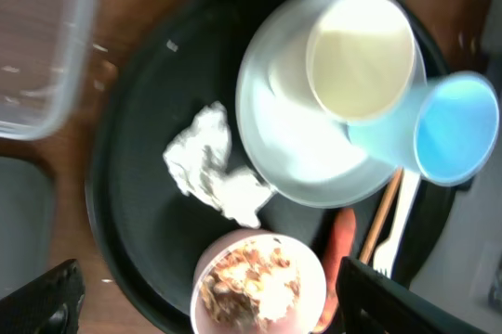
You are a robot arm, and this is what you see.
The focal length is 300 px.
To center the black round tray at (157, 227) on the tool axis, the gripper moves 4.9 cm left and 9.4 cm down.
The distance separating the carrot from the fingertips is 23.7 cm.
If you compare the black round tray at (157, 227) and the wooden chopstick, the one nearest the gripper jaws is the black round tray.
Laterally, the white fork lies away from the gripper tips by 18.7 cm right.
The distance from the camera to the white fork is 32.3 cm.
